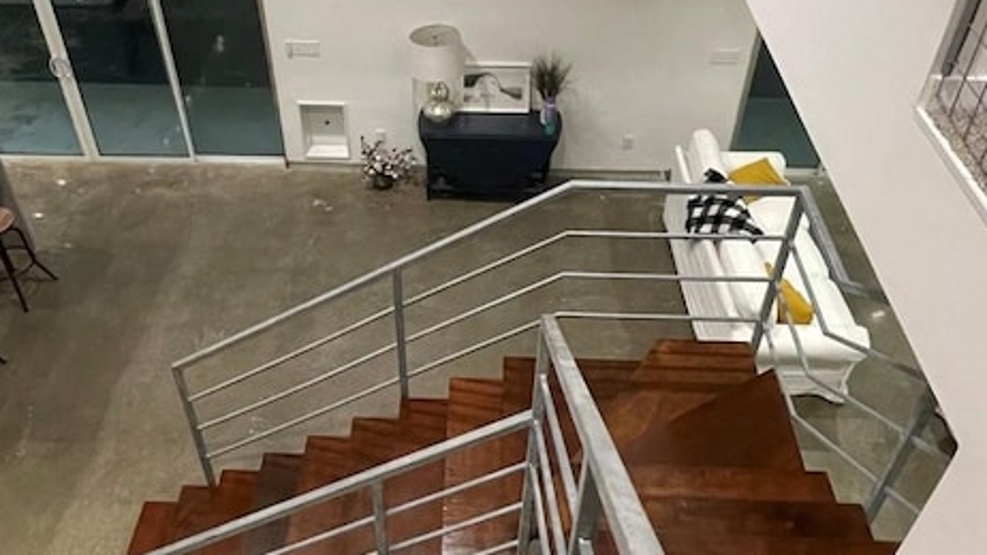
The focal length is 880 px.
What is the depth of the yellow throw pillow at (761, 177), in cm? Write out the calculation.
Edge pixels: (727, 178), (788, 178)
Physical size ~ 37.0 cm
Apparent size = 788 - 727 = 61 px
Depth = focal length * physical size / apparent size = 880 * 37.0 / 61 = 533.8 cm
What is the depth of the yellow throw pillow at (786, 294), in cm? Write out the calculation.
Edge pixels: (770, 262), (785, 324)
Physical size ~ 33.4 cm
Apparent size = sqrt((785 - 770)**2 + (324 - 262)**2) = 64 px
Depth = focal length * physical size / apparent size = 880 * 33.4 / 64 = 459.2 cm
